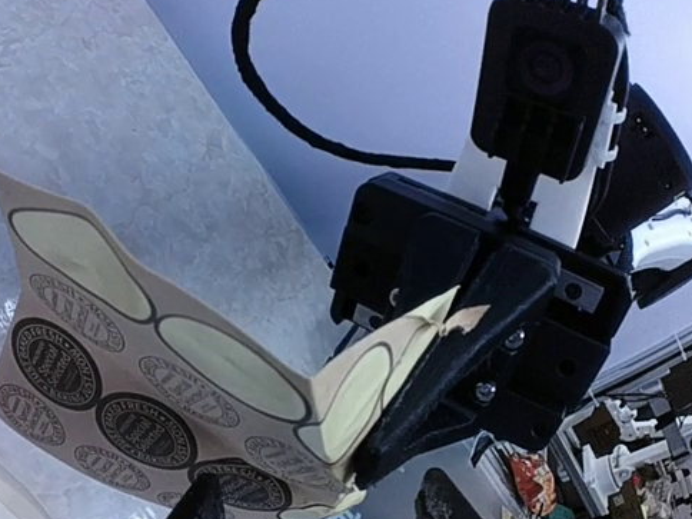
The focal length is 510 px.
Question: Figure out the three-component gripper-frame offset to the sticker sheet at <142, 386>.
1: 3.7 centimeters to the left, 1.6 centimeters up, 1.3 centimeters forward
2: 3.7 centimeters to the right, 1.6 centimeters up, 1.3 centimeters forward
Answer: 1

